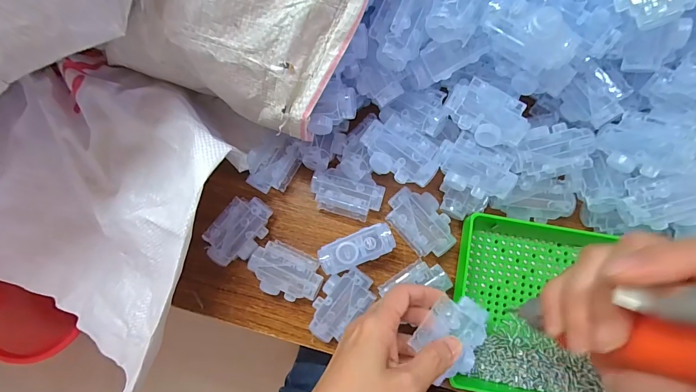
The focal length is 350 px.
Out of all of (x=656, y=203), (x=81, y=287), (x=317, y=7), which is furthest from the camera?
(x=81, y=287)

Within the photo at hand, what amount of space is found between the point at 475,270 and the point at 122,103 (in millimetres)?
343

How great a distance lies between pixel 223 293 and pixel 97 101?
0.204 meters

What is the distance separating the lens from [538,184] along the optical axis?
318 mm

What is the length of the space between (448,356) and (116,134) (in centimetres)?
32.0

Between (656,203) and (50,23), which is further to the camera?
(656,203)

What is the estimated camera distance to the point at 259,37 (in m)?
0.242

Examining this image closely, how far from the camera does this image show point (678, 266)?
0.431ft

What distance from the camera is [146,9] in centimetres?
24.1

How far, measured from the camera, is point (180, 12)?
0.237 meters

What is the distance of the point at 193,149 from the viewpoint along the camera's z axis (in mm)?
266

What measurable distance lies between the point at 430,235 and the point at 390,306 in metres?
0.090

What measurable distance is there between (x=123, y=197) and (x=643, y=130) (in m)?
0.425

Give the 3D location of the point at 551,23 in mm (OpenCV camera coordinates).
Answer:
(141, -119, 245)

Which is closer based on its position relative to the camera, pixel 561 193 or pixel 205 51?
pixel 205 51

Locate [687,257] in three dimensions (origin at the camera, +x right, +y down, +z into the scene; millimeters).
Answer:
(125, 23, 130)

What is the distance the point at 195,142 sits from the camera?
0.268m

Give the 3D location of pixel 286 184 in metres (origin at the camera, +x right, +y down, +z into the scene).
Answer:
(-0.063, -0.011, 0.358)

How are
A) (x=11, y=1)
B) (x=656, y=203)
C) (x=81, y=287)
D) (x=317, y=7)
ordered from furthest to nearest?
1. (x=81, y=287)
2. (x=656, y=203)
3. (x=317, y=7)
4. (x=11, y=1)

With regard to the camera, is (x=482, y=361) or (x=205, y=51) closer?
(x=205, y=51)

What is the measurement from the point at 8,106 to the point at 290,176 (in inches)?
12.36

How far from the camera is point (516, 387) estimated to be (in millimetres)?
310

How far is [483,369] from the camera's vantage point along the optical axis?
31.5 cm
